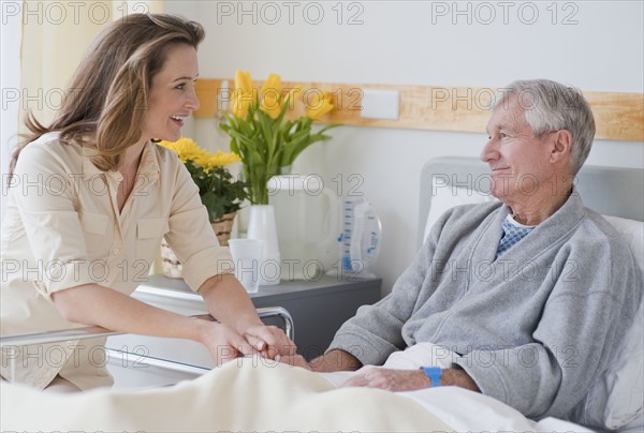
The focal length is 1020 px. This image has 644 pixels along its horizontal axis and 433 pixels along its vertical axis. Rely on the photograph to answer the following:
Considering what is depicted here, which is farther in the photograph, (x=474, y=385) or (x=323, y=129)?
(x=323, y=129)

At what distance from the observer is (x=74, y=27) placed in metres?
3.06

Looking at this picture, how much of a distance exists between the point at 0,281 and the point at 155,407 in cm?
66

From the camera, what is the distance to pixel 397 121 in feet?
10.1

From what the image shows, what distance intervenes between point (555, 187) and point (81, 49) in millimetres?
1543

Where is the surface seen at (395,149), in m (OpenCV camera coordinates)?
(0.23, -0.21, 3.13)

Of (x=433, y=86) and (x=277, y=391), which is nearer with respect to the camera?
(x=277, y=391)

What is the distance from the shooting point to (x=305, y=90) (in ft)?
10.8

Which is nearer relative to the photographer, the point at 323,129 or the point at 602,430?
the point at 602,430

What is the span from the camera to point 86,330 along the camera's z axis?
2.03 metres

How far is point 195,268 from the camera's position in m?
2.34

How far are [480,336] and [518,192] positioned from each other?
0.34 metres

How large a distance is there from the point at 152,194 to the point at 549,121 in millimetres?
901

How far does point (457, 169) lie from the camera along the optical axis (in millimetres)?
2785

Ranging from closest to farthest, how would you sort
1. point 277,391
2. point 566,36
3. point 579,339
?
point 277,391
point 579,339
point 566,36

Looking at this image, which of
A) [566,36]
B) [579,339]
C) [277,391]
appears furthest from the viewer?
[566,36]

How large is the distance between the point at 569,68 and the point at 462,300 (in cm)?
81

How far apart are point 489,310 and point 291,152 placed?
1095 mm

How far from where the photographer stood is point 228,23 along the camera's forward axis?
3506 millimetres

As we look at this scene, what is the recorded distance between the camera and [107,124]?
6.89 ft

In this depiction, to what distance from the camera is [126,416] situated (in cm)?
157

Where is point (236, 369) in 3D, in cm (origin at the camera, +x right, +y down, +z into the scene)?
(-15, 27, 179)

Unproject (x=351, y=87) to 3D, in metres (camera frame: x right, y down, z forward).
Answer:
(0.09, -0.40, 3.19)
